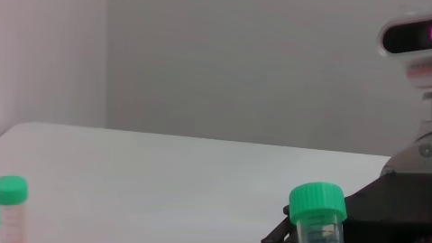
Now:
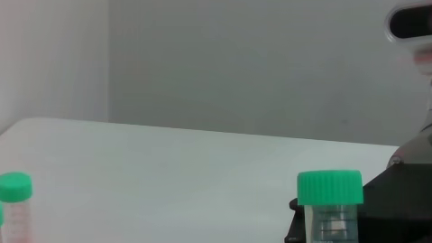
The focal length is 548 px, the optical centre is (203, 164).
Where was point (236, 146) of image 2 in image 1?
[232, 153]
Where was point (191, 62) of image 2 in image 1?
[189, 69]
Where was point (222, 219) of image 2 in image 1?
[216, 226]
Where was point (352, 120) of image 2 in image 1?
[347, 129]
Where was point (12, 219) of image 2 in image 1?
[7, 222]
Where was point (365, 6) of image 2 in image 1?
[362, 17]
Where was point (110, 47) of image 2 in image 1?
[108, 53]
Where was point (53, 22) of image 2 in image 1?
[52, 27]
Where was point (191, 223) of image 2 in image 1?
[185, 229]
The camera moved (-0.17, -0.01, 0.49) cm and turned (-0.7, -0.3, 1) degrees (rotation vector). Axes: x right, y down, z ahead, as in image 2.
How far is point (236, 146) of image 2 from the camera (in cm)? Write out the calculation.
In image 1: (232, 153)
Lens distortion: small
Corrected for the turn = (232, 153) rotated by (0.7, 0.3, -1) degrees = (235, 146)
Disparity in x = 235 - 236 = -1 px, too small to triangulate
Depth ~ 73.1 cm
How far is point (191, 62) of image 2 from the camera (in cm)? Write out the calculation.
In image 1: (189, 69)
Lens distortion: small
Corrected for the turn = (189, 69) rotated by (0.7, 0.3, -1) degrees = (190, 62)
Disparity in x = 190 - 191 = -1 px, too small to triangulate
Depth ~ 110.9 cm
